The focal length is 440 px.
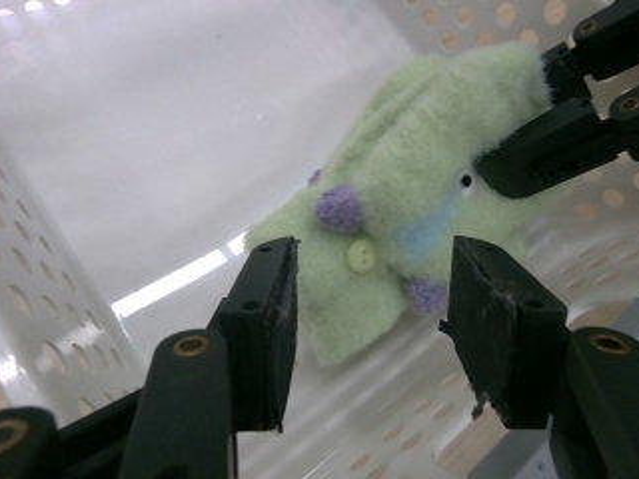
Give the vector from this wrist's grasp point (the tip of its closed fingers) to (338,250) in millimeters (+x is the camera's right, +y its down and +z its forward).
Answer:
(-9, -4, 35)

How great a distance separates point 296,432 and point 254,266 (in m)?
0.104

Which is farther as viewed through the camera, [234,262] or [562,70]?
[234,262]

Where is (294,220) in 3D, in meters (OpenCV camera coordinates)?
(-0.008, -0.006, 0.148)

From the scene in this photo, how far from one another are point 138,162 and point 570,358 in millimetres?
173

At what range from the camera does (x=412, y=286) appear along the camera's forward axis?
155 millimetres

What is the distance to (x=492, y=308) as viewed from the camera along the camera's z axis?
0.245 ft

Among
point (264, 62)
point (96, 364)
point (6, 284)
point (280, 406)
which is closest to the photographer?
point (280, 406)

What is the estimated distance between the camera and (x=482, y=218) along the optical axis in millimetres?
152

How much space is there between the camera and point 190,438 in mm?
51

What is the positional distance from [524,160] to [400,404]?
10.5 centimetres

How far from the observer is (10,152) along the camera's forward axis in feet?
0.578

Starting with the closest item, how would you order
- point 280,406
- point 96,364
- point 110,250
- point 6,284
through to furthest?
point 280,406 < point 6,284 < point 96,364 < point 110,250

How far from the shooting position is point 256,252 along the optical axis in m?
0.094

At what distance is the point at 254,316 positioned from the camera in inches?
2.78

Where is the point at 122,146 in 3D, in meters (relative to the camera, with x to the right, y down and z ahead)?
(-0.082, -0.039, 0.185)

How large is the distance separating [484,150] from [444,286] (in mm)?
49

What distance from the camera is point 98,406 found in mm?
103

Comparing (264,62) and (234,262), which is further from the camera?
(264,62)

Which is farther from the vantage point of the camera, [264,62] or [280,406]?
[264,62]

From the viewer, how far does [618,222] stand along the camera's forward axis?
0.181 m

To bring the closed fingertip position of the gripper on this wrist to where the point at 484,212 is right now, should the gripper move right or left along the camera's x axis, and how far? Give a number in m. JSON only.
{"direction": "right", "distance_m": 0.043}

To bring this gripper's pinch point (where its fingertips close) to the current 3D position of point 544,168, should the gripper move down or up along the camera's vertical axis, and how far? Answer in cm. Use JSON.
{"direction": "up", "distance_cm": 3.0}

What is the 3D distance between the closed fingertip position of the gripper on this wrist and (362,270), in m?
0.036

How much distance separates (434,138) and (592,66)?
0.067 metres

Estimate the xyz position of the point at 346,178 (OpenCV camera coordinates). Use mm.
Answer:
(9, -21, 146)

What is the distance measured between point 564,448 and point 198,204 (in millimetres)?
156
